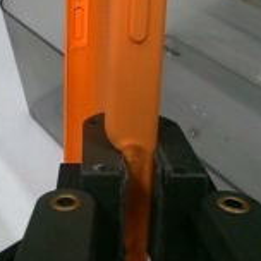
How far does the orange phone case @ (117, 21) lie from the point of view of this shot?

7.3 cm

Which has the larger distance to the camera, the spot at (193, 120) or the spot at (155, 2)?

the spot at (193, 120)

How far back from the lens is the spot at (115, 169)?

7.4 cm

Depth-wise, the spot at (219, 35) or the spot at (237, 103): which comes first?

the spot at (237, 103)

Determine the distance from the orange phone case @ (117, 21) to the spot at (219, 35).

32.1 cm

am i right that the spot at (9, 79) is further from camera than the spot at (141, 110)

yes

